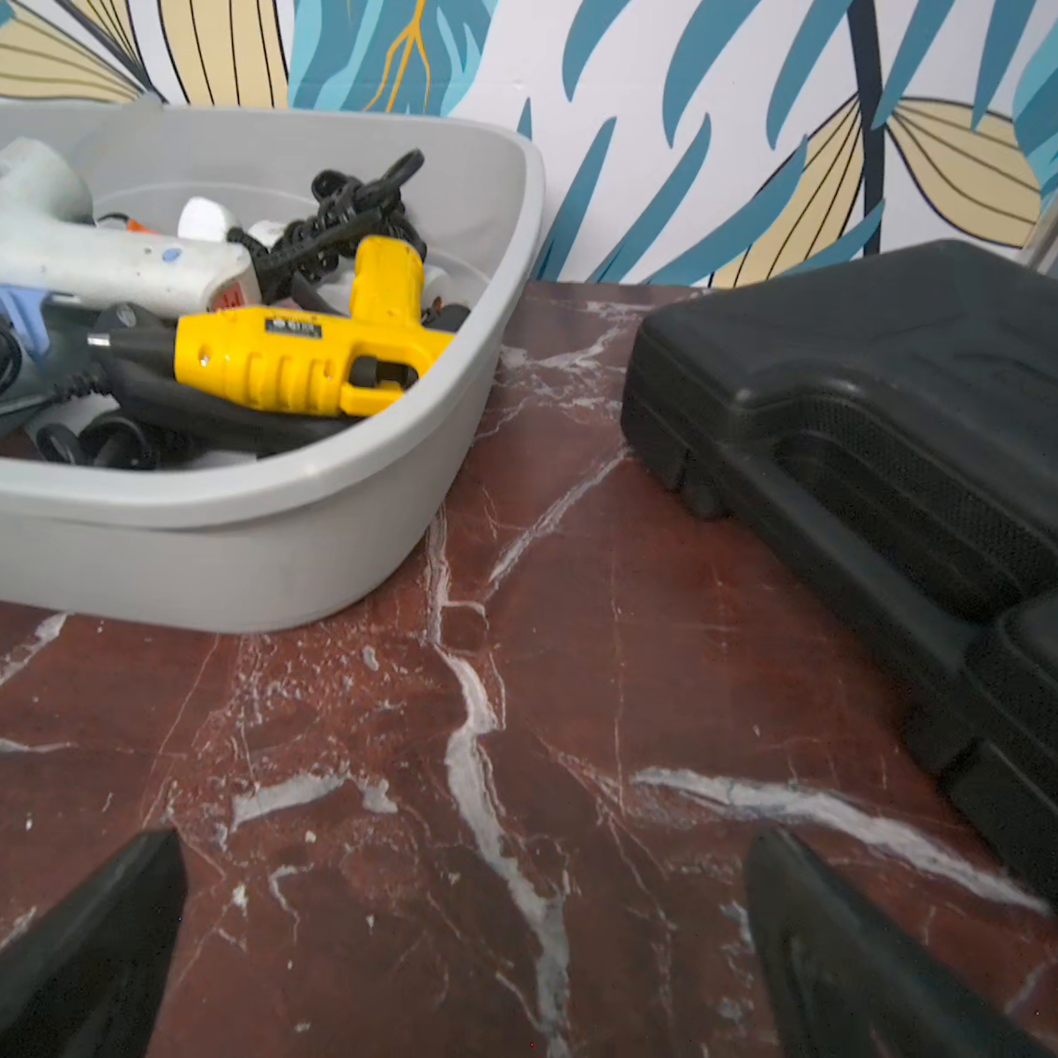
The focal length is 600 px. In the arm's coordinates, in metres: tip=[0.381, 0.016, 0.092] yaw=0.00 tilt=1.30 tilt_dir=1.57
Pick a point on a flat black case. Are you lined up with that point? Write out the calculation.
Flat black case: pixel (1002, 512)
Where the gripper would land if it went straight down: (465, 994)
Offset right in the image: about 0.158 m
Offset up in the image: about 0.095 m
Image right, in the arm's axes = (cos(yaw), sin(yaw)) = (cos(0.00), sin(0.00)) = (1.000, 0.000)
Image up, in the arm's axes = (-sin(yaw), cos(yaw)) = (0.000, 1.000)
Move = offset right * image right + offset up * image up = 0.158 * (1.000, 0.000) + 0.095 * (0.000, 1.000) = (0.158, 0.095) m
Goal = tip + move = (0.381, 0.016) + (0.158, 0.095) = (0.539, 0.111) m
Length of the move = sqrt(0.158^2 + 0.095^2) = 0.184 m
Lined up (within 0.02 m)? 0.184 >= 0.02, so no
